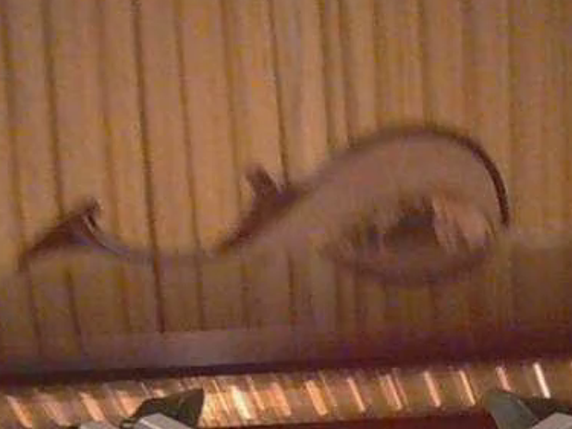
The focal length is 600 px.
Query: In this image, is the surface at <14, 74> over 2 m away from the camera?
1. Yes
2. No
Result: 1.
Query: How far away does the surface at <25, 180> sit from the point where this was shot?
1. 5.4 m
2. 2.5 m
Result: 2.
Query: What depth would a depth sensor at the camera report for the surface at <217, 148>?
1. 0.4 m
2. 1.3 m
3. 2.5 m
4. 0.7 m
Result: 3.
Query: Distance of the surface at <150, 80> from the lens?
1. 0.8 m
2. 1.4 m
3. 2.5 m
Result: 3.
Query: Judge whether the surface at <444, 74> lies more than 1.9 m away from the camera.
1. Yes
2. No
Result: 1.
Query: I'd like to know the distance between the surface at <80, 153> and the surface at <9, 63>.
1. 0.2 m
2. 0.4 m
Result: 2.
Query: For the log: distance between the surface at <444, 74> and the surface at <217, 148>?
1. 1.0 m
2. 2.5 m
3. 0.6 m
4. 1.6 m
Result: 1.
Query: How far from the camera would you say the surface at <9, 63> is?
1. 5.3 m
2. 1.2 m
3. 2.5 m
Result: 3.
